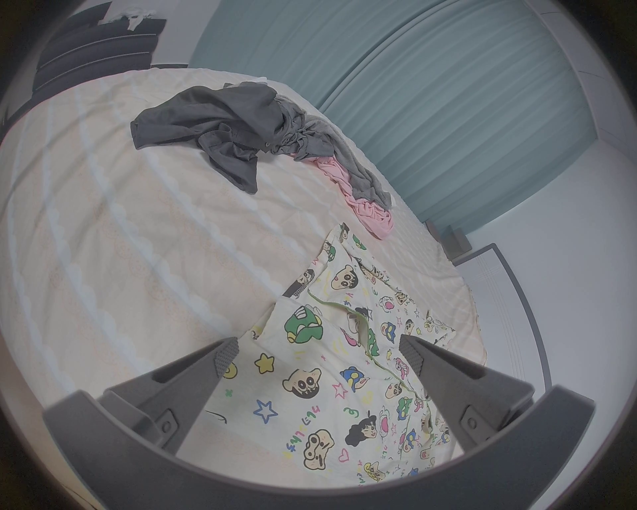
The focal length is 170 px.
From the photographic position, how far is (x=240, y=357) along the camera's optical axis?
146mm

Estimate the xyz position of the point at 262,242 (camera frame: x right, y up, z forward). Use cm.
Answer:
(-7.5, 1.6, 22.8)

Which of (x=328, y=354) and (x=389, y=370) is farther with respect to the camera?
(x=389, y=370)

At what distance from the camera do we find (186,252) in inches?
6.20

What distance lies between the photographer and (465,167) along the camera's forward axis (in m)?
1.003

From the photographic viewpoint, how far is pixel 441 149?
3.296ft

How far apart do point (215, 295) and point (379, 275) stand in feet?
1.032

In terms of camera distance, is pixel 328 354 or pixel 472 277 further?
pixel 472 277

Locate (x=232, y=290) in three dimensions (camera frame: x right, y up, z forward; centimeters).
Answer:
(-9.3, -3.9, 17.5)

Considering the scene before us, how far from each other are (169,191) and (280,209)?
168 mm

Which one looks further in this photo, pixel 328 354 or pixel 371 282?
pixel 371 282

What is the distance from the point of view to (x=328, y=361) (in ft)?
0.655

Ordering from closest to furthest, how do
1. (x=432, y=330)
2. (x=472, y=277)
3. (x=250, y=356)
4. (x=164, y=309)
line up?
(x=164, y=309)
(x=250, y=356)
(x=432, y=330)
(x=472, y=277)

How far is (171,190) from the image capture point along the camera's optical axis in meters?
0.170

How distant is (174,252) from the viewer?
0.487ft

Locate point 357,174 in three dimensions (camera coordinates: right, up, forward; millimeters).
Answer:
(114, 231, 459)

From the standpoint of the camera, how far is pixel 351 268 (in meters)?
0.293

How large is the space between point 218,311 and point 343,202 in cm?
39.6

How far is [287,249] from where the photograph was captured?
251 mm

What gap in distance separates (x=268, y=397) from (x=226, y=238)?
0.608 ft

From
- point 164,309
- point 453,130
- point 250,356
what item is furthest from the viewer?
point 453,130

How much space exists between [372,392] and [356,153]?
1.021m

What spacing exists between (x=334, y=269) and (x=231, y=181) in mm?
216
